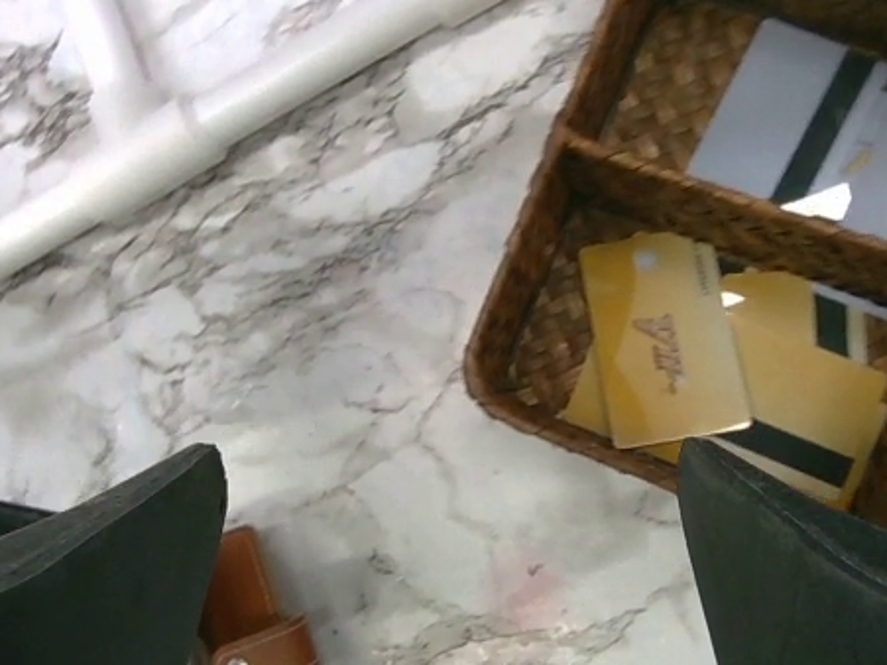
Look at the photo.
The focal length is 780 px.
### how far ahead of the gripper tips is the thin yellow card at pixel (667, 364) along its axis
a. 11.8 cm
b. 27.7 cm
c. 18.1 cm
a

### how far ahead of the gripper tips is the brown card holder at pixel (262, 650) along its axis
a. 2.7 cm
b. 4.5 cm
a

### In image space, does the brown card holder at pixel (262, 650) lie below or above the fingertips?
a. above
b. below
b

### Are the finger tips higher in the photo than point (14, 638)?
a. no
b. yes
b

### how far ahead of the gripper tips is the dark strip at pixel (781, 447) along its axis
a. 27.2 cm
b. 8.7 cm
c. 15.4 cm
b

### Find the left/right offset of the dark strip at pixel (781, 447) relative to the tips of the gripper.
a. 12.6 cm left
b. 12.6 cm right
b

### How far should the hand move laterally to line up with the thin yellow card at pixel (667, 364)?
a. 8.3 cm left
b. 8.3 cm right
b

